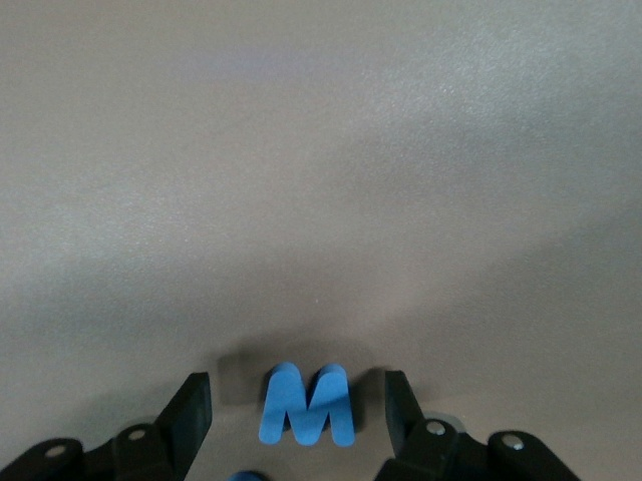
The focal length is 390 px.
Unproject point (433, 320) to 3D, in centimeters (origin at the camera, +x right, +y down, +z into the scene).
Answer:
(4.5, 3.2, 15.7)

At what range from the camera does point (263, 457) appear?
0.165m

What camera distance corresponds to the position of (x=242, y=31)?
14.6 cm

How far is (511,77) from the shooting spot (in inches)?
5.81

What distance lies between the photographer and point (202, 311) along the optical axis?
158mm

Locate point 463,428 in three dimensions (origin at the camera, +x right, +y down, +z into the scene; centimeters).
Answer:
(5.9, 7.9, 16.2)

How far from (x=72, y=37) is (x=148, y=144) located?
49 mm

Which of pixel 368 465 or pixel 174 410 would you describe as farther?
pixel 368 465

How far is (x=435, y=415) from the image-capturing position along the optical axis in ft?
0.531

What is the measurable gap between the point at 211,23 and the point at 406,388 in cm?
15.3

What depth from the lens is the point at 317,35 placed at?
147mm

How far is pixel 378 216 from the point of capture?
6.03 inches

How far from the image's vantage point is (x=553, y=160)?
151 millimetres

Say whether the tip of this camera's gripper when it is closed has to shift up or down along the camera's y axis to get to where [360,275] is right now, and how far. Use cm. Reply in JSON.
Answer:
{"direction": "up", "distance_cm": 4.7}

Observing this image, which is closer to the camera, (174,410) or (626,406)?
(174,410)

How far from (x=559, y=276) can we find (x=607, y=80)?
0.077 meters

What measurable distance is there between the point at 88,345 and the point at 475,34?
19.8 cm

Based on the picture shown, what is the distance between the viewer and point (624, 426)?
16.2 cm

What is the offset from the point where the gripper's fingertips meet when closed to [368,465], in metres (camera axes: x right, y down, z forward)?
(0.030, 0.036, 0.001)

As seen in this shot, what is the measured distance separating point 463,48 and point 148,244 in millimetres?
144

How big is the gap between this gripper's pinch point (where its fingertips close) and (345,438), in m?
0.029

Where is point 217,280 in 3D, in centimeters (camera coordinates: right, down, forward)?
(-4.3, 1.5, 15.6)

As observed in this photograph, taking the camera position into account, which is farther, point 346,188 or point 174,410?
point 346,188

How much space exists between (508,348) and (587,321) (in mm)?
34

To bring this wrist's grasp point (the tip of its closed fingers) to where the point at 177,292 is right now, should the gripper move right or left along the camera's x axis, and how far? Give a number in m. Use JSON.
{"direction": "left", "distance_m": 0.048}
